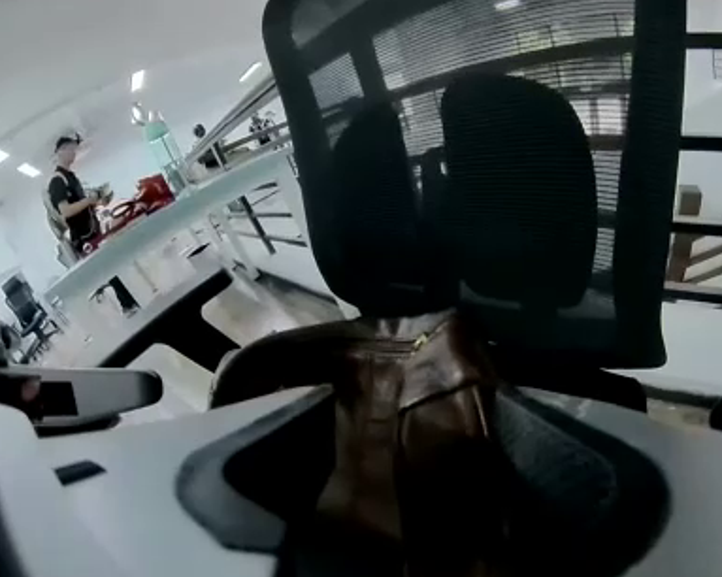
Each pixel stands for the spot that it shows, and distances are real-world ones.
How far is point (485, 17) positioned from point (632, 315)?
0.935 ft

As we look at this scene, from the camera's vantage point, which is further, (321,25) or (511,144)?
(321,25)

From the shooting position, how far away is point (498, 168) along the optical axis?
209 mm

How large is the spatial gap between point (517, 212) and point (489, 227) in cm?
3.2

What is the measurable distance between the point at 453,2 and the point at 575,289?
28.0cm

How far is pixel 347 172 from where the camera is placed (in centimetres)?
33.5

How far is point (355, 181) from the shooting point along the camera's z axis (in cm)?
33.4

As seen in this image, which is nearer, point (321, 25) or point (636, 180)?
point (636, 180)

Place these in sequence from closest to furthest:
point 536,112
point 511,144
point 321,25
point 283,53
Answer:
point 536,112, point 511,144, point 321,25, point 283,53

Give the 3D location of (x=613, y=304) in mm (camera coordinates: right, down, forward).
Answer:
(211, 20, 185)

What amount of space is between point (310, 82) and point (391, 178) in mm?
182

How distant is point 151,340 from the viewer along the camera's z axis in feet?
1.05

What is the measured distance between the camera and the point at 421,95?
0.746ft

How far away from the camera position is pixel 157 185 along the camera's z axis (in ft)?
2.74

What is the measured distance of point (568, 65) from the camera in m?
0.13

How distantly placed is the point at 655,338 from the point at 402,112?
32.5cm

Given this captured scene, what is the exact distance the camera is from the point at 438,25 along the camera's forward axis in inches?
7.23

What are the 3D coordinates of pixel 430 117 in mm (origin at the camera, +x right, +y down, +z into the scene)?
(62, -161, 231)

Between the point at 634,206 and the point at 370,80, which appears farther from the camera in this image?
the point at 370,80

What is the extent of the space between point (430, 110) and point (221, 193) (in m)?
0.70

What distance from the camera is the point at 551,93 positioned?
15.1 cm

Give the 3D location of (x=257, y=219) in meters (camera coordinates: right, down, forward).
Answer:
(-0.720, -0.457, 1.889)

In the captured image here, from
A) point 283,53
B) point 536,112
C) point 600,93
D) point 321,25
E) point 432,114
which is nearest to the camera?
point 600,93
